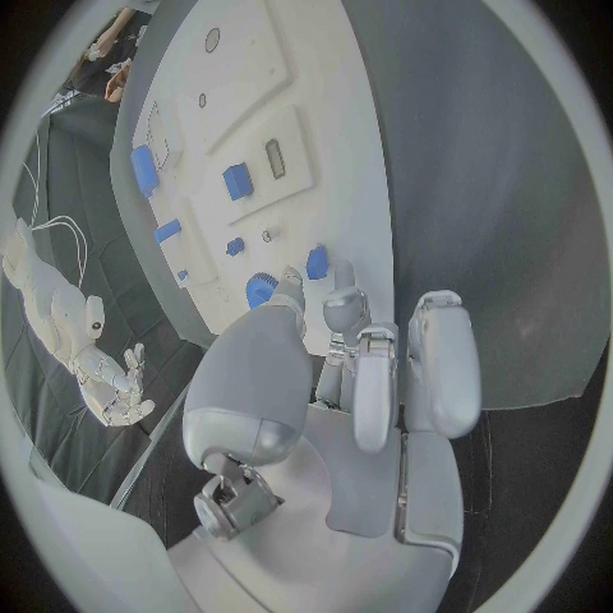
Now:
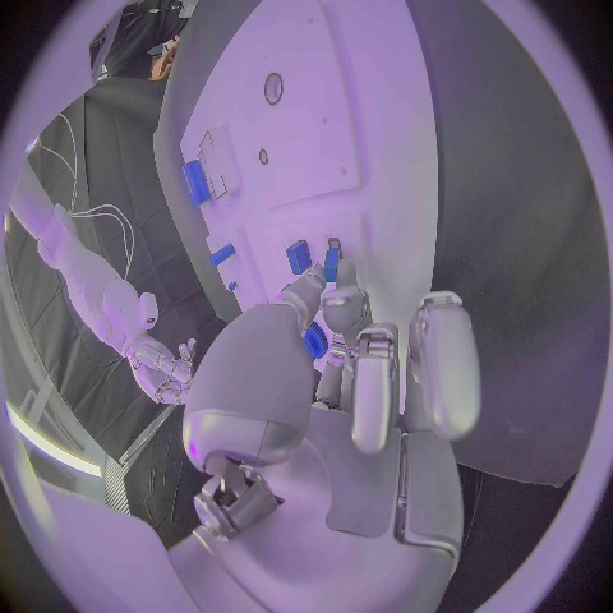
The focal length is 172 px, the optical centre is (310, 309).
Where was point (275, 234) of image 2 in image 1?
[215, 178]
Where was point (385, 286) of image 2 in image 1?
[333, 176]
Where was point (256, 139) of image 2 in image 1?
[196, 91]
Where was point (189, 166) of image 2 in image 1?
[138, 152]
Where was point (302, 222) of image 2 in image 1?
[238, 145]
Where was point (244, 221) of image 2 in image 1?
[188, 187]
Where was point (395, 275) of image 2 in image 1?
[341, 156]
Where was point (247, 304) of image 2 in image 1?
[200, 295]
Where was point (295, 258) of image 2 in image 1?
[232, 176]
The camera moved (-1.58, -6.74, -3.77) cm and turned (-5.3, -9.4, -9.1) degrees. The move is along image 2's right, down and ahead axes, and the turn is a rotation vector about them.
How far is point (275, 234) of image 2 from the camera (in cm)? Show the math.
In image 1: (215, 178)
Lens distortion: too large to triangulate
Depth by eye ≈ 18.4 cm
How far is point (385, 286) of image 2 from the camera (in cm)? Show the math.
In image 1: (333, 176)
Lens distortion: too large to triangulate
Depth by eye ≈ 13.7 cm
